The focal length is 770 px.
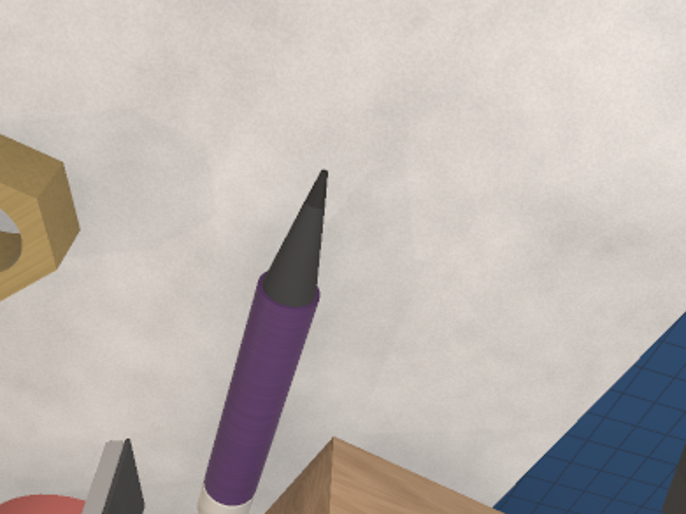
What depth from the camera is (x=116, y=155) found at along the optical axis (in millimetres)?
213

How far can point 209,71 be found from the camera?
19.8 centimetres

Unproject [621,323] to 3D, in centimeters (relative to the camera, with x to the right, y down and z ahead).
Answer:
(8.7, 2.1, 24.1)

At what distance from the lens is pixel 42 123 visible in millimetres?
208

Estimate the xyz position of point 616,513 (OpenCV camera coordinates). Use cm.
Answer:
(10.3, 9.6, 29.3)

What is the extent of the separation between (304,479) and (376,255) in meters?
0.096

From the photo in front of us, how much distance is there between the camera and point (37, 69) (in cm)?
20.0

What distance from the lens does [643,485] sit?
0.930ft

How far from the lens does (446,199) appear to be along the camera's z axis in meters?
0.218

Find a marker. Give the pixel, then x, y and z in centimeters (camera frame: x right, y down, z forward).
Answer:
(265, 367), at (-2.3, 3.3, 23.1)

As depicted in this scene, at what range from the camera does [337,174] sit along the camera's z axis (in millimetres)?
214

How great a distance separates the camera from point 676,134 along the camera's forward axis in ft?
0.669
